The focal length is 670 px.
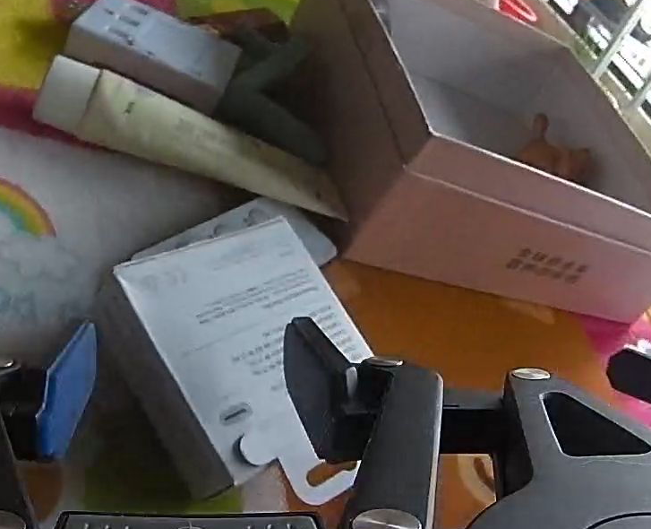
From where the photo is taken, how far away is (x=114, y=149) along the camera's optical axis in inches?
9.68

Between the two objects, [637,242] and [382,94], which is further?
[637,242]

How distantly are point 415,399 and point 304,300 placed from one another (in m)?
0.115

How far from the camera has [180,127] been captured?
0.820ft

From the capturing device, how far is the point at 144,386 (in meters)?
0.179

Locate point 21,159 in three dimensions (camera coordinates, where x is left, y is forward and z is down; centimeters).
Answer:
(11.1, 22.6, -3.7)

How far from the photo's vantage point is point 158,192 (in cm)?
25.5

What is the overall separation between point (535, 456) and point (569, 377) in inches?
9.69

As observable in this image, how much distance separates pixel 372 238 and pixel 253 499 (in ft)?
0.401

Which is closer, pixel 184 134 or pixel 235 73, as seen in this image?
pixel 184 134

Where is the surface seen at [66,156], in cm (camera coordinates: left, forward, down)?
(9.8, 24.0, -4.0)

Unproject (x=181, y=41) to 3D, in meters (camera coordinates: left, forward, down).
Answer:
(0.067, 0.303, -0.106)

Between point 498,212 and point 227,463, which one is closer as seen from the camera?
point 227,463

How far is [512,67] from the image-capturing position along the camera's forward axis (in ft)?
1.489

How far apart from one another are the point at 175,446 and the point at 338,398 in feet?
0.282

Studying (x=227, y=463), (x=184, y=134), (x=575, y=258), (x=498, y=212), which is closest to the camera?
(x=227, y=463)

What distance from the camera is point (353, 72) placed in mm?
308

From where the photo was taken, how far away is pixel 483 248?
0.947ft

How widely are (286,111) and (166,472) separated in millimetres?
184

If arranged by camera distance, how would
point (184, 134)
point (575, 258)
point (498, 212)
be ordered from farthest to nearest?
point (575, 258), point (498, 212), point (184, 134)

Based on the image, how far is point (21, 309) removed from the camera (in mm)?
188

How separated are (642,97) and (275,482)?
2.410 meters

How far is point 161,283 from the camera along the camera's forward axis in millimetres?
183
